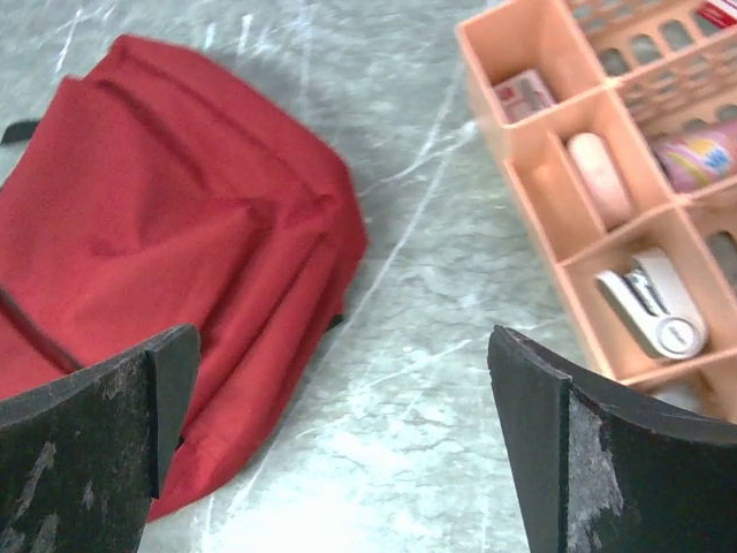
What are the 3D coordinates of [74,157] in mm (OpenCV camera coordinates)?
(-218, -88, 364)

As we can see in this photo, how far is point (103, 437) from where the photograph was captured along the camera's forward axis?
3.74 inches

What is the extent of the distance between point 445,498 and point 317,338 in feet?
0.47

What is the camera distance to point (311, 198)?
33.8 centimetres

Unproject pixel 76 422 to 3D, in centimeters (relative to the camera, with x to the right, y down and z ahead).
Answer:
(-5.1, 2.6, 8.7)

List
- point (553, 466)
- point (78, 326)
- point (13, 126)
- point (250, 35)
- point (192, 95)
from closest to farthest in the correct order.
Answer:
point (553, 466)
point (78, 326)
point (192, 95)
point (250, 35)
point (13, 126)

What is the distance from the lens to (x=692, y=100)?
339 millimetres

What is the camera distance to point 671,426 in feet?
0.23

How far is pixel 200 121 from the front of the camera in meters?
0.38

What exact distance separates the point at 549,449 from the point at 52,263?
0.36 metres

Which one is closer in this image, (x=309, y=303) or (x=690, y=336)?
(x=690, y=336)

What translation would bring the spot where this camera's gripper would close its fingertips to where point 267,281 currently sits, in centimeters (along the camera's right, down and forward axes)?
(-5.9, -1.5, 18.0)

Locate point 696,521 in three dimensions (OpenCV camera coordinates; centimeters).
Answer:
(4.0, 3.0, 6.1)

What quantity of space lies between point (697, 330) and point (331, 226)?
22.5cm

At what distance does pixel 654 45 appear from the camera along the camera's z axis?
1.223 ft

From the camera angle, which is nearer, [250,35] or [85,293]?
[85,293]

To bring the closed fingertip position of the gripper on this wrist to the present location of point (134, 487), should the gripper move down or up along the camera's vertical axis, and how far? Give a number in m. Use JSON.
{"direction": "down", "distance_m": 0.028}

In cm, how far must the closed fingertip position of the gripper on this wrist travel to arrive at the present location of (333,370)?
24.3

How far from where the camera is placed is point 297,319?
34.1cm

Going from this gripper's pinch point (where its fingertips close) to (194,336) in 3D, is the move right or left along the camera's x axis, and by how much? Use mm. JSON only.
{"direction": "left", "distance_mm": 45}

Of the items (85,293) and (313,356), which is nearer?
(85,293)

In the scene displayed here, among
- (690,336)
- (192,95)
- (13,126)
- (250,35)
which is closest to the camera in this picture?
(690,336)

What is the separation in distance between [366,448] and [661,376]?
199mm

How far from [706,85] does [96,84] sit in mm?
439

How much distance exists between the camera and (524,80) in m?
0.38

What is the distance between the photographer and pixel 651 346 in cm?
28.8

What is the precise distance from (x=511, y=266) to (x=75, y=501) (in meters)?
0.33
